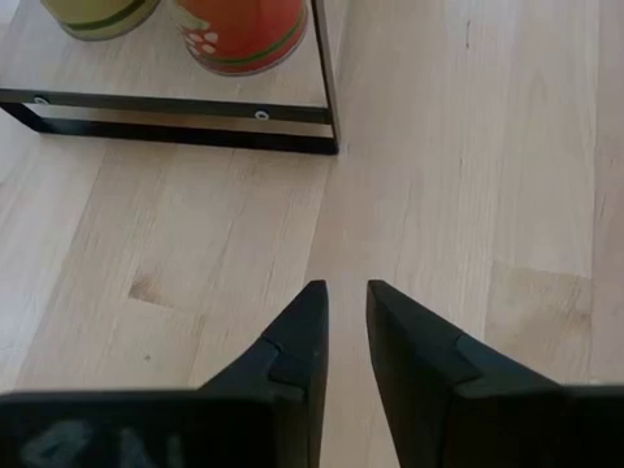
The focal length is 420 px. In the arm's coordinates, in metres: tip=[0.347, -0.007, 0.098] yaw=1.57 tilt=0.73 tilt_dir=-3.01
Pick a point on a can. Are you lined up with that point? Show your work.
Can: at (242, 34)
Where the gripper would land if lowered vertically: (358, 346)
Gap right in the image ~ -0.045 m
Gap up in the image ~ 0.129 m
Image right, in the arm's axes = (cos(yaw), sin(yaw)) = (cos(1.57), sin(1.57)) = (0.001, 1.000)
Image up, in the arm's axes = (-sin(yaw), cos(yaw)) = (-1.000, 0.001)
Move = gap right * image right + gap up * image up = -0.045 * (0.001, 1.000) + 0.129 * (-1.000, 0.001) = (-0.129, -0.045) m
Target = tip + move = (0.347, -0.007) + (-0.129, -0.045) = (0.218, -0.052) m
Distance to move = sqrt((-0.129)**2 + (-0.045)**2) = 0.137 m
Lined up (within 0.02 m)? 0.137 >= 0.02, so no
